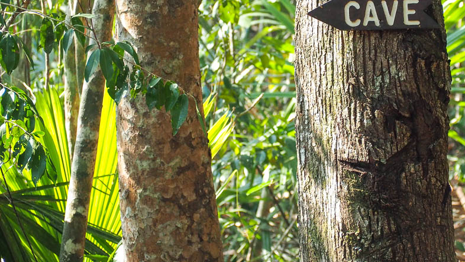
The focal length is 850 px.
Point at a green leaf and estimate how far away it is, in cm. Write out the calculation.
Pixel: (37, 163)
Endpoints: (35, 183), (39, 144)
Apparent span = sqrt((39 - 35)^2 + (183 - 144)^2) = 39 px
True span ≈ 9.0 cm
Depth = focal length * true span / apparent span = 850 * 9.0 / 39 = 196.2 cm
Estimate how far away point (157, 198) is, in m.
1.898
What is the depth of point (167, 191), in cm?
190.4
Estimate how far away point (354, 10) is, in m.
1.755
